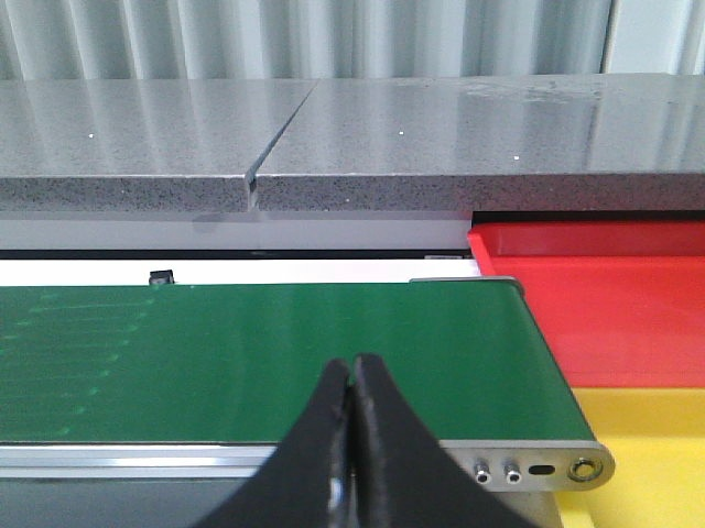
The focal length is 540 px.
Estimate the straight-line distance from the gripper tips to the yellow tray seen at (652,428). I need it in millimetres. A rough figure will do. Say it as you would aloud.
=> Two hundred ninety-three millimetres.
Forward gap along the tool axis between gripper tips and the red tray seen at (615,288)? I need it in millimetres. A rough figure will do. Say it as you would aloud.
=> Three hundred fifty-seven millimetres.
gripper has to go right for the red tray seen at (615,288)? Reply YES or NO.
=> YES.
